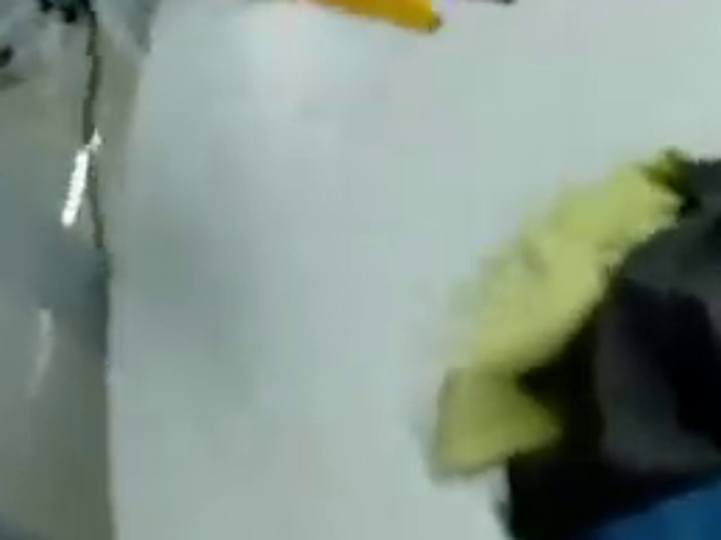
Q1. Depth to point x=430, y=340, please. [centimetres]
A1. 20.8 centimetres from the camera.

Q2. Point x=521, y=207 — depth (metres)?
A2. 0.266 metres or so.

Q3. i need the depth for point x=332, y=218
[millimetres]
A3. It's about 279 millimetres away.

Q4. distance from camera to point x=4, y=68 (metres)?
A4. Approximately 4.358 metres.

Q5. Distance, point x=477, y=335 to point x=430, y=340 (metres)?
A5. Somewhere around 0.031 metres.

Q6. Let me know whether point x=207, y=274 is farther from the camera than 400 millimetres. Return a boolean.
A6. False

